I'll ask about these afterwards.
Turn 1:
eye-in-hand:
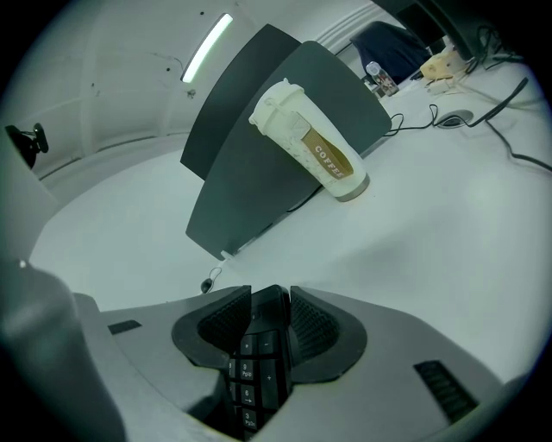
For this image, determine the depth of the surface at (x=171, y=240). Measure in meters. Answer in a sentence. The surface at (x=171, y=240) has a depth from the camera of 1.177 m.
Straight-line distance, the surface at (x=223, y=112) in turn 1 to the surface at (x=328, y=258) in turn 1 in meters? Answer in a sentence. The direct distance between the surface at (x=223, y=112) in turn 1 and the surface at (x=328, y=258) in turn 1 works out to 0.505 m.
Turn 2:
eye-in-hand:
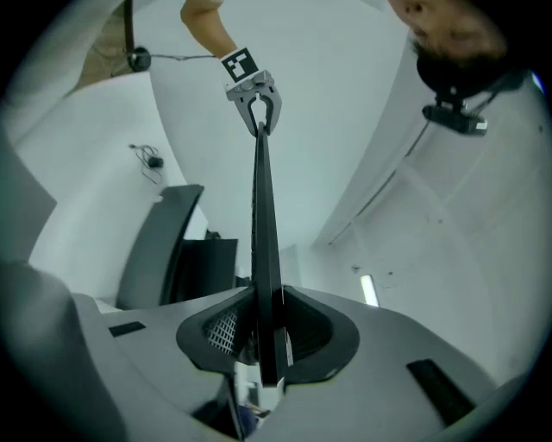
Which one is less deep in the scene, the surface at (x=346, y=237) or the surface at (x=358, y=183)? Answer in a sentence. Comparing the surface at (x=346, y=237) and the surface at (x=358, y=183), the smaller distance from the camera belongs to the surface at (x=358, y=183).
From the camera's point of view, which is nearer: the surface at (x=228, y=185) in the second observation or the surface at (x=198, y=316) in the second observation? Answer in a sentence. For the surface at (x=228, y=185) in the second observation versus the surface at (x=198, y=316) in the second observation, closer to the camera is the surface at (x=198, y=316) in the second observation.
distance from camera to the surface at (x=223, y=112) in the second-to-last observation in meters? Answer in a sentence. The depth of the surface at (x=223, y=112) in the second-to-last observation is 0.342 m.
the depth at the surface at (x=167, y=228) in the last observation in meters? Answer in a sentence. The depth of the surface at (x=167, y=228) in the last observation is 0.444 m.
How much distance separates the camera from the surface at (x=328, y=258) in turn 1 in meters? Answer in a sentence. The distance from the camera to the surface at (x=328, y=258) in turn 1 comes out to 0.147 m.
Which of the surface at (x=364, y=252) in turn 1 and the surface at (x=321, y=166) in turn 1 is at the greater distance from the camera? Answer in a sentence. Between the surface at (x=364, y=252) in turn 1 and the surface at (x=321, y=166) in turn 1, the object deeper in the scene is the surface at (x=321, y=166) in turn 1.
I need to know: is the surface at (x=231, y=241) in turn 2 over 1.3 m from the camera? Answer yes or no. No
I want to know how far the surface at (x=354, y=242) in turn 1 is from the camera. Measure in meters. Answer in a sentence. The camera is separated from the surface at (x=354, y=242) in turn 1 by 0.130 m.
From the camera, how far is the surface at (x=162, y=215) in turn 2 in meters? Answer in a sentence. The scene depth at the surface at (x=162, y=215) in turn 2 is 0.481 m.
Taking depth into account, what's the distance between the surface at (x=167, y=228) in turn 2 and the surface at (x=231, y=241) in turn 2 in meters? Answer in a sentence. As the crow flies, the surface at (x=167, y=228) in turn 2 to the surface at (x=231, y=241) in turn 2 is 0.277 m.
